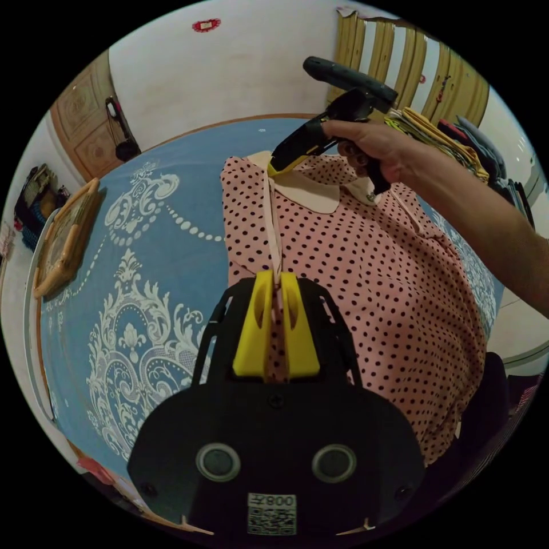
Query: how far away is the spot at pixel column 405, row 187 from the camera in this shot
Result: 33.9 cm
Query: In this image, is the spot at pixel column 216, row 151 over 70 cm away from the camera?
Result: no
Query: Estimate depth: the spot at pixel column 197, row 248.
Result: 26.0 cm
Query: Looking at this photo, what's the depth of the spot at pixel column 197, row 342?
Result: 20.8 cm
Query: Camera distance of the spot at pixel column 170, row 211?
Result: 29.1 cm
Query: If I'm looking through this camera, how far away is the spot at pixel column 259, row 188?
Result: 29.1 cm
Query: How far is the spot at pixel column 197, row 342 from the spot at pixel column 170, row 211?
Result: 28.5 cm
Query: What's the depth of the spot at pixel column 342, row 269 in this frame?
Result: 24.5 cm
